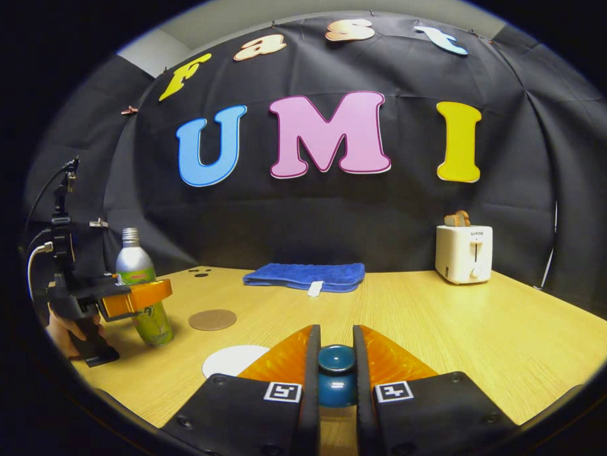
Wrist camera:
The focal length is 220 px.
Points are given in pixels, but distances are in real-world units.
* **the spot at pixel (335, 99)–the spot at pixel (231, 300) distance:** 763 mm.
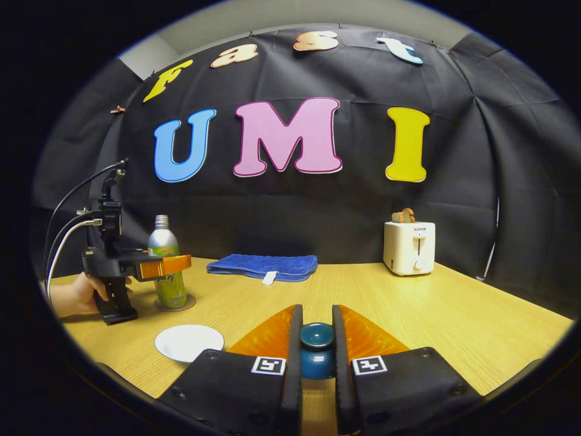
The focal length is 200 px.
* **the spot at pixel (200, 188)–the spot at pixel (196, 153) distance:** 167 mm.
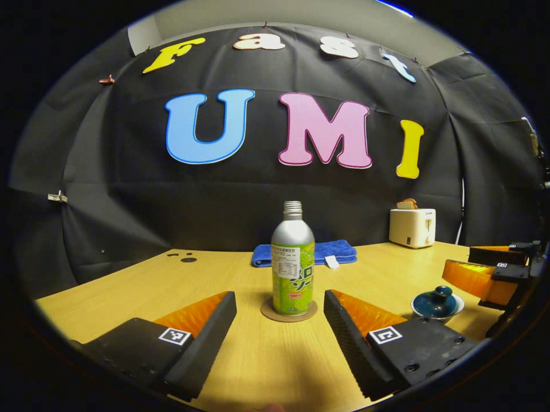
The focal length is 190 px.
* **the spot at pixel (285, 218)–the spot at pixel (141, 297) distance:** 353 mm.
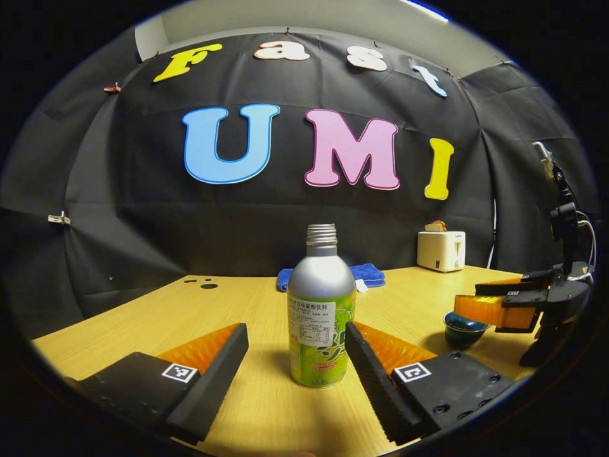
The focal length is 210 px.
* **the spot at pixel (154, 311)–the spot at pixel (295, 149) distance:** 655 mm.
